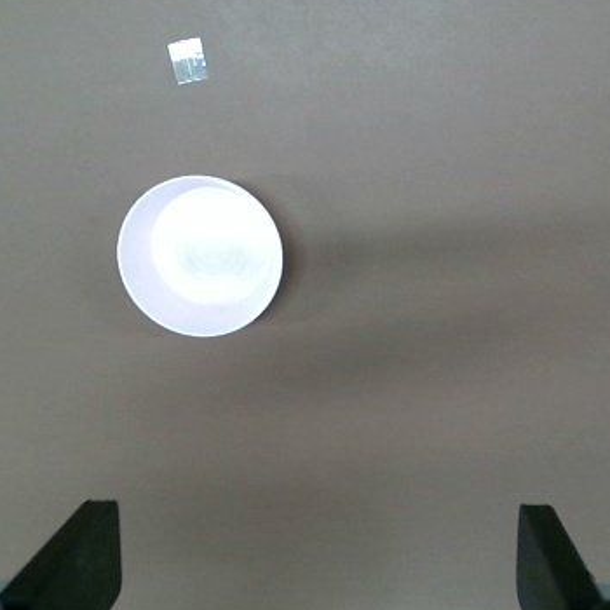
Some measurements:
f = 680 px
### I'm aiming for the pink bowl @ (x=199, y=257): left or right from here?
Left.

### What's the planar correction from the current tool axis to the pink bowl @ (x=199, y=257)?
11.9 cm to the left, then 3.4 cm up.

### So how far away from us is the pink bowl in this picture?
Approx. 52.6 cm.

